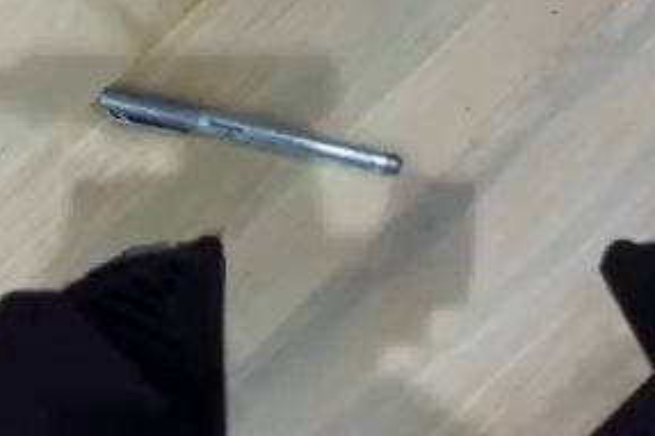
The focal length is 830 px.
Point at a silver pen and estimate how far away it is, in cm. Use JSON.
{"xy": [147, 110], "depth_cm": 37.5}
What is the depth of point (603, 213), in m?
0.407
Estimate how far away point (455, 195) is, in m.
0.400
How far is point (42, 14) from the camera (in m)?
0.376
